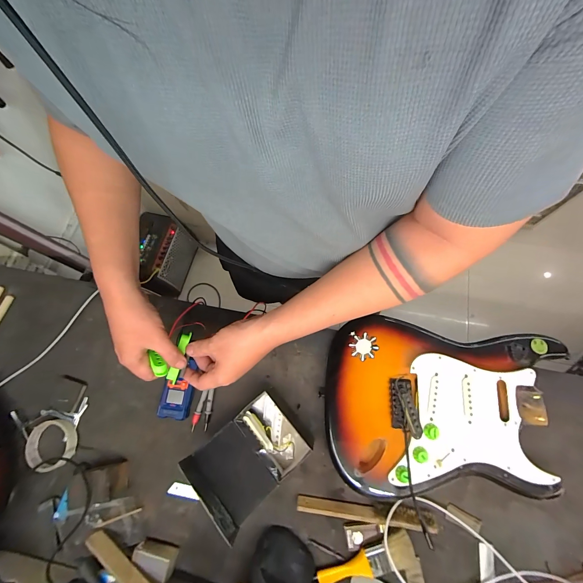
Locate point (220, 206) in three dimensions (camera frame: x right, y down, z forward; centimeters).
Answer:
(-7.9, -9.4, 30.9)

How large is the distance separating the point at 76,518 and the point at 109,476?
11.3cm

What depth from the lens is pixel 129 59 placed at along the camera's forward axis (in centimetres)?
18.6

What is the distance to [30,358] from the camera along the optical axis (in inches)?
22.93

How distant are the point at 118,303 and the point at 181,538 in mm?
429

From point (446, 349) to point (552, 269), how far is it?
2079mm

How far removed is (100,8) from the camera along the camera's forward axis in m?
0.163

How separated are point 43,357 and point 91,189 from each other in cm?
43.5

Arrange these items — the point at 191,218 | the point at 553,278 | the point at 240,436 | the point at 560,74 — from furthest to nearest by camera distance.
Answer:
1. the point at 553,278
2. the point at 191,218
3. the point at 240,436
4. the point at 560,74

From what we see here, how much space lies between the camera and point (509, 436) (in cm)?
47.4

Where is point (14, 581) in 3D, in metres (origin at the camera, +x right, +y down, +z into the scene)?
(-0.416, 0.435, 0.417)

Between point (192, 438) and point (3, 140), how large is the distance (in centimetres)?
88.0

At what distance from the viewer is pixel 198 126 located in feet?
0.736

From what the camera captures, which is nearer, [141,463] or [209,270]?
[141,463]

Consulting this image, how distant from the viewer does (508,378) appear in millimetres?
500

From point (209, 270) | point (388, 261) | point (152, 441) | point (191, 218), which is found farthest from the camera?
point (209, 270)

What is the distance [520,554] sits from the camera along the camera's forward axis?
46.8 centimetres

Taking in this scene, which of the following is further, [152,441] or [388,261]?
[152,441]

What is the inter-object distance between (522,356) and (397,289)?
39.0 centimetres

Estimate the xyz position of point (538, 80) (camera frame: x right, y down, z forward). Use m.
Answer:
(0.133, -0.114, 0.150)

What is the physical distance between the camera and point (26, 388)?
554mm

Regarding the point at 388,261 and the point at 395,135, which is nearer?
the point at 395,135

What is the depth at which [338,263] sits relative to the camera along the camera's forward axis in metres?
0.375
